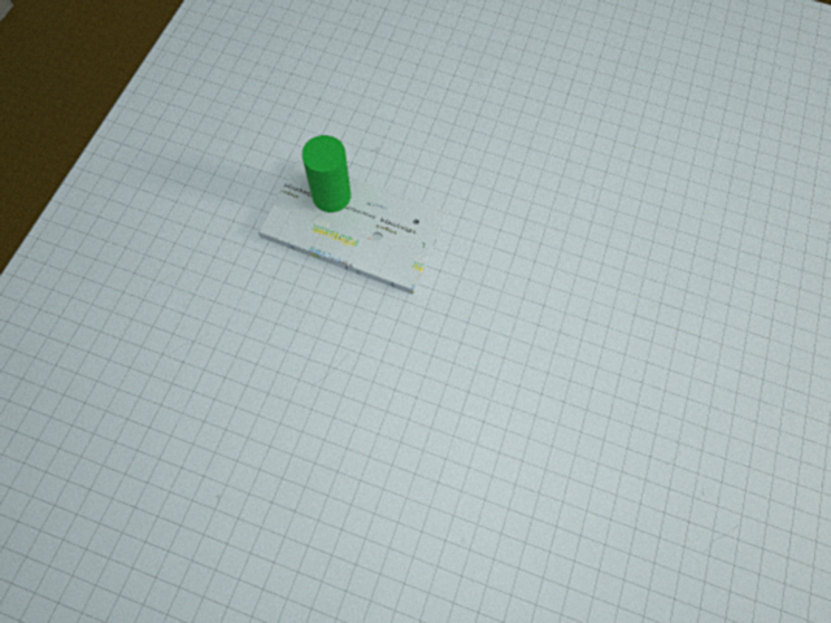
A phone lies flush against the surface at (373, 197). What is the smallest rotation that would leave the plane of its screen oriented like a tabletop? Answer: 0 deg
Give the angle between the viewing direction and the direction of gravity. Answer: 21 deg
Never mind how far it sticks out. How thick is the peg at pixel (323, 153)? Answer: 2.7 centimeters
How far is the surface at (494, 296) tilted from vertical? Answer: 90 deg
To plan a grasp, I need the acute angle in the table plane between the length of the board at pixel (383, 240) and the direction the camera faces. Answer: 73 deg
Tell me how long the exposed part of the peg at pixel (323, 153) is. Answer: 5.0 centimeters
